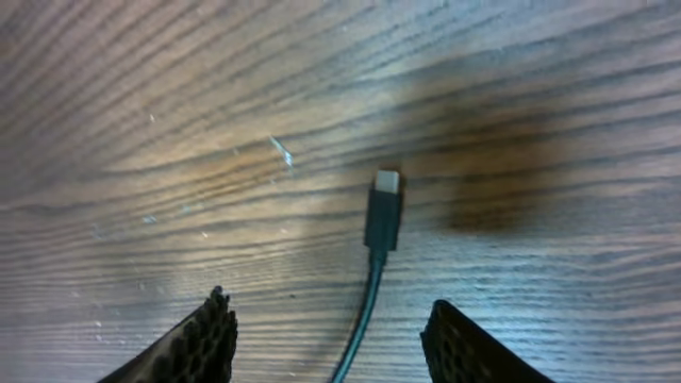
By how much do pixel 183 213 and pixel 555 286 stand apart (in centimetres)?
15.0

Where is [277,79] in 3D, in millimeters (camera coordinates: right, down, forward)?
(-22, -40, 125)

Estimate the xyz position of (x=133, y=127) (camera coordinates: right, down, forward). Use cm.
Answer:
(-9.1, -2.8, 15.4)

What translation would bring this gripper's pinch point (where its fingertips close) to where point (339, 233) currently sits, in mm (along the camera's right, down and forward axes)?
(1, -18, 38)

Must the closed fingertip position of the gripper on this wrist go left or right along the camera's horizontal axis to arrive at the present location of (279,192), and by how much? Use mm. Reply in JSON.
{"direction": "left", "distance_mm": 23}

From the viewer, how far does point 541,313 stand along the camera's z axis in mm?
115

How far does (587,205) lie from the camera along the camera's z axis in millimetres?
102

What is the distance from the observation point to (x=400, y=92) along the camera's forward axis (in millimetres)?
112

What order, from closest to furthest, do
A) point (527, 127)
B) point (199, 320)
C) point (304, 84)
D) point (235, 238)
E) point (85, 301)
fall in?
point (199, 320) → point (527, 127) → point (304, 84) → point (235, 238) → point (85, 301)

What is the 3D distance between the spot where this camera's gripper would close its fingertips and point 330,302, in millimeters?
49

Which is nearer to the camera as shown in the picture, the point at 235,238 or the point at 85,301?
the point at 235,238

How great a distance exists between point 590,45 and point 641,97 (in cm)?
1.9

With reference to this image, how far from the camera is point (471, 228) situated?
115mm

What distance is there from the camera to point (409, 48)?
0.352ft

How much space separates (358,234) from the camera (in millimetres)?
130

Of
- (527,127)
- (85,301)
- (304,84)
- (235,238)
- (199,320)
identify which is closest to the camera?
(199,320)

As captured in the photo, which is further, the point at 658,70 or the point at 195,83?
the point at 195,83

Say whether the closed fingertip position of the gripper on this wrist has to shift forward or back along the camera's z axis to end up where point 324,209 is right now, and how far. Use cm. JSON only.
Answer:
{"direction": "forward", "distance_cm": 3.7}

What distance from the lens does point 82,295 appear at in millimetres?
202

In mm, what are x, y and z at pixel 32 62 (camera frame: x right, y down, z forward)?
(-147, -62, 165)

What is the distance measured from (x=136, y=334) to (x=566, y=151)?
22.4 cm

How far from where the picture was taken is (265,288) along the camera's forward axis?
0.500 feet

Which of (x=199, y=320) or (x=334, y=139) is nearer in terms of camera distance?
(x=199, y=320)

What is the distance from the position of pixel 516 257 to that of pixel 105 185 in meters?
0.184

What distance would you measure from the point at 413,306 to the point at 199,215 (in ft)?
0.325

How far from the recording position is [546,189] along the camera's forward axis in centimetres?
10.5

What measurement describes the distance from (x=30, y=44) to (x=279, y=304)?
17.0cm
